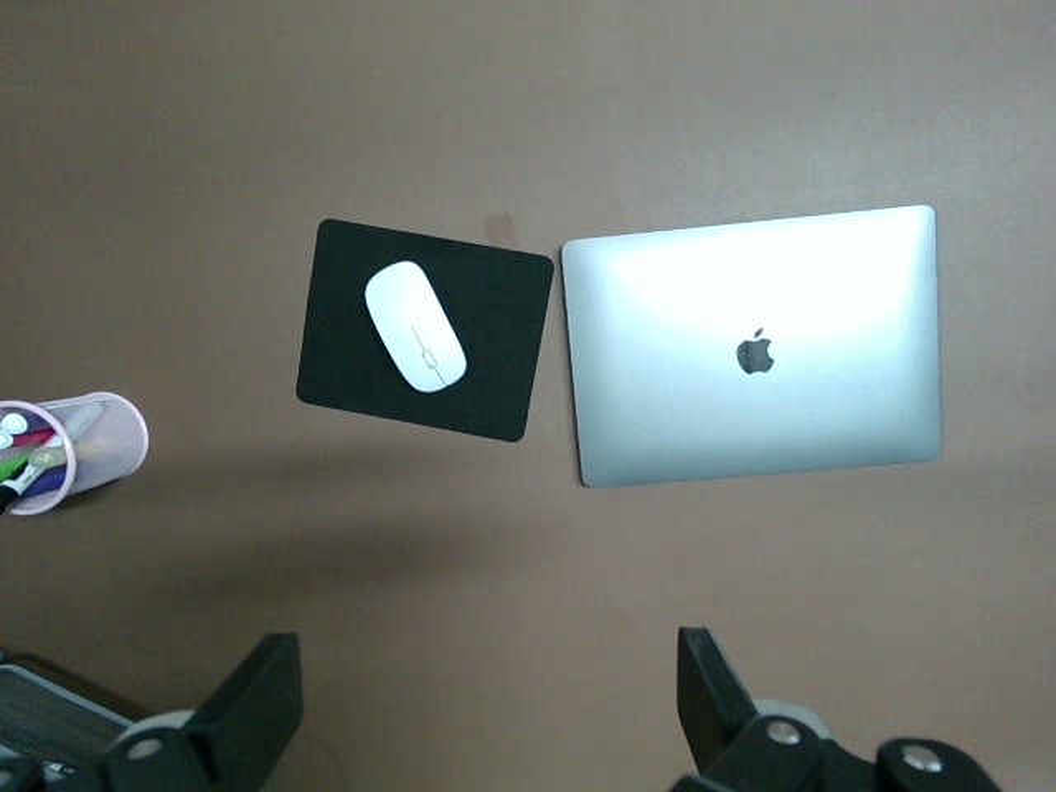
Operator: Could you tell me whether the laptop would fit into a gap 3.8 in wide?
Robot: No
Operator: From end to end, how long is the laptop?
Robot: 11.9 in
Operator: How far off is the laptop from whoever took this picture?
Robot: 20.9 in
